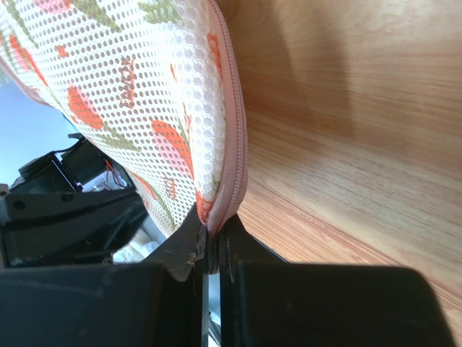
Which way is the laundry bag at [152, 108] from the gripper, left or right? Left.
What's the range from the camera to the laundry bag at [152, 108]? (Unit: meters) Approximately 0.143 m.
